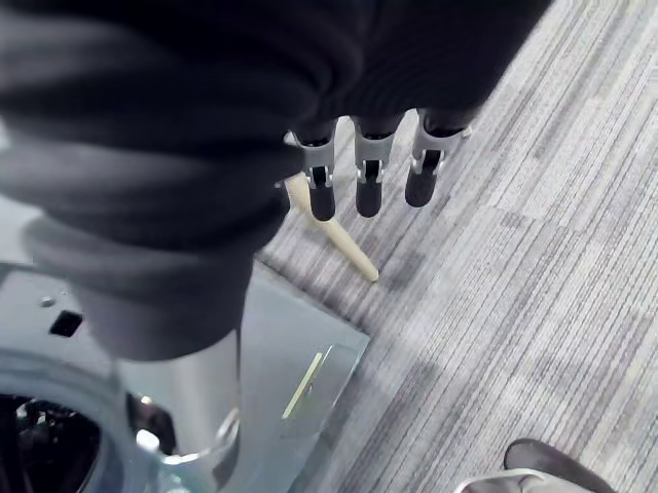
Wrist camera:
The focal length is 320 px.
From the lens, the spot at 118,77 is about 0.041 m away.
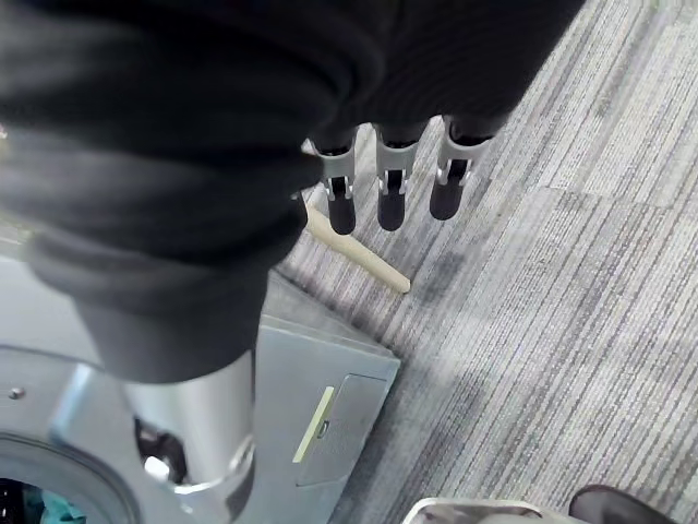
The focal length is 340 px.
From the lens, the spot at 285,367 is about 0.329 m away.
